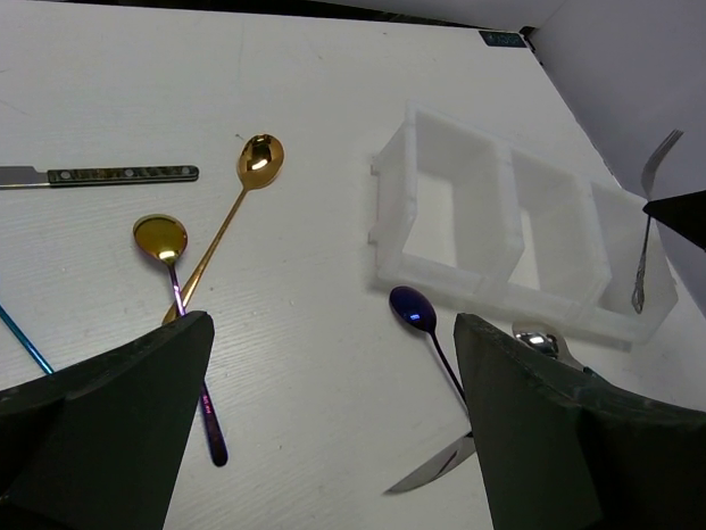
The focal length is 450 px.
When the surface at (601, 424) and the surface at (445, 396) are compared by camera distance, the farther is the surface at (445, 396).
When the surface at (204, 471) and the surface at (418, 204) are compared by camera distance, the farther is the surface at (418, 204).
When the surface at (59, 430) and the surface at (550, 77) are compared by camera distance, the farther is the surface at (550, 77).
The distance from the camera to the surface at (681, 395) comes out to 0.57 m.
